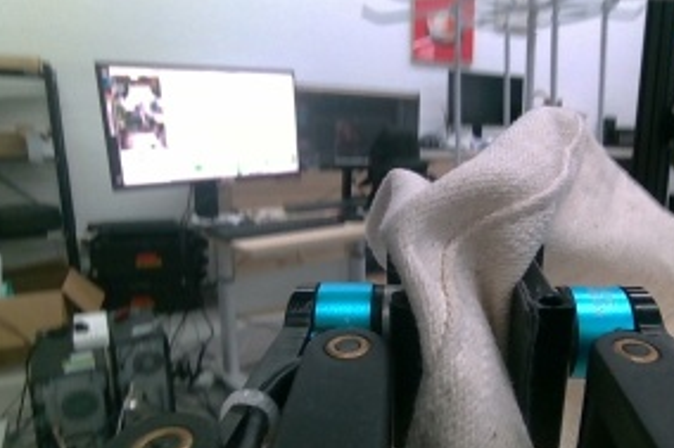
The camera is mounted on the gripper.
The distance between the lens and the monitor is 1.63 meters.
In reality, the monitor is 0.36 meters wide.
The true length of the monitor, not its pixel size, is 0.60 meters.
